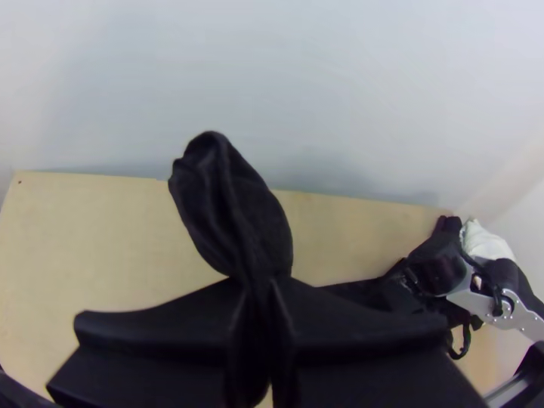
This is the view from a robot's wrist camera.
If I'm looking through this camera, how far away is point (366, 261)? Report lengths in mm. 494
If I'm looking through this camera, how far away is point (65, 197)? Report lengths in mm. 345
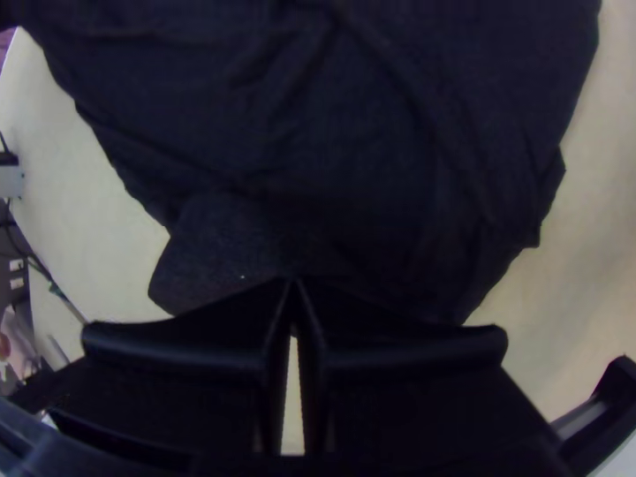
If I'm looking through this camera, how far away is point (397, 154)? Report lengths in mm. 182
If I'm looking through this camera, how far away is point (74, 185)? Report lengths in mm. 260
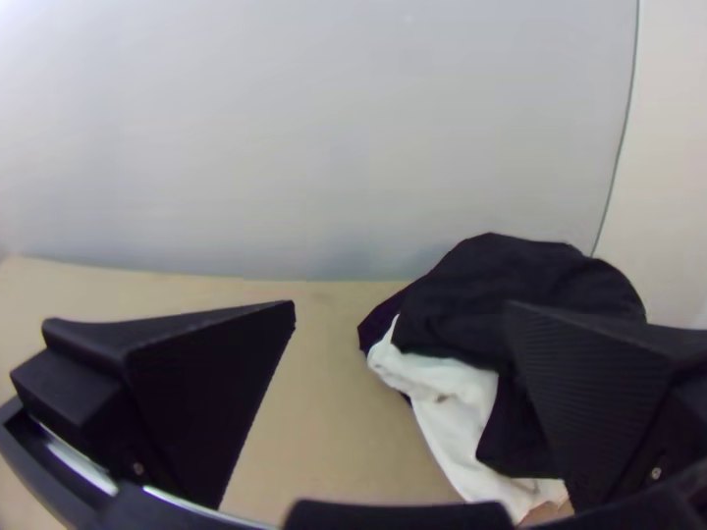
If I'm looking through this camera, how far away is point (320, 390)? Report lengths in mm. 368
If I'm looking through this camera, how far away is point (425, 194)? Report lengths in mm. 544
